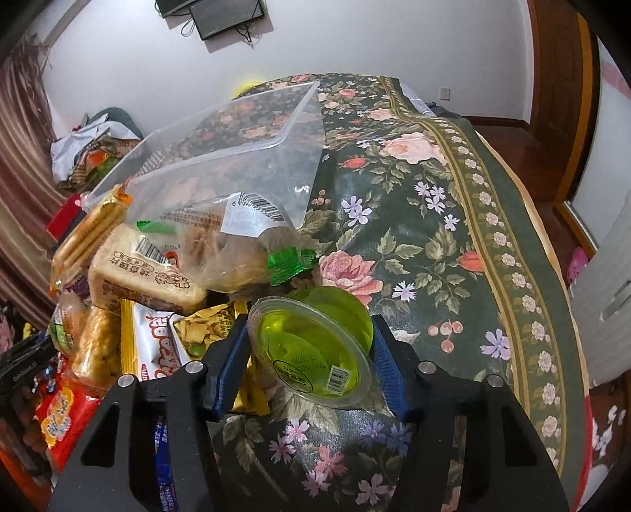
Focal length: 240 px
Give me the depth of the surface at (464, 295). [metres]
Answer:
approx. 0.116 metres
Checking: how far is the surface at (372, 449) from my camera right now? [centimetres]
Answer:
approx. 8.2 centimetres
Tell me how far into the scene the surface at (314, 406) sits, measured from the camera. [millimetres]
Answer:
approx. 101 millimetres
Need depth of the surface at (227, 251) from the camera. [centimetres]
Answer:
approx. 12.3 centimetres
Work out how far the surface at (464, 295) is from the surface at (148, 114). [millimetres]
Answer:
approx. 1956 millimetres
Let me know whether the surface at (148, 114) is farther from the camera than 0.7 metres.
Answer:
yes
